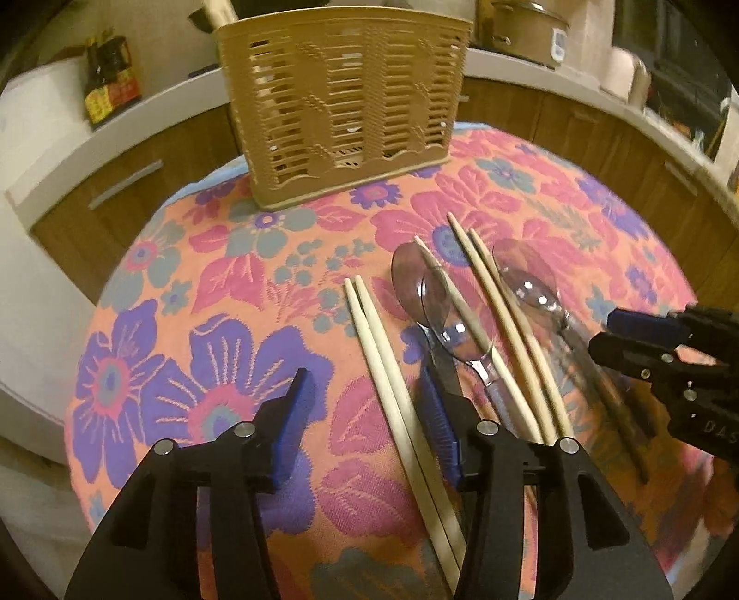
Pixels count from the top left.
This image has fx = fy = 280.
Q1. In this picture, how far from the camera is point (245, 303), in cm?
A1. 15.2 cm

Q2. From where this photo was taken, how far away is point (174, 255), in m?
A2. 0.176 m

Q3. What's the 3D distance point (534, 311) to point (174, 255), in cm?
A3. 24.7 cm

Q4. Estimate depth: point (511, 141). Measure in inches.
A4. 11.3 in

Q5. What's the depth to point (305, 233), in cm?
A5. 18.3 cm

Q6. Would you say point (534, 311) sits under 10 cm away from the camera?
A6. no

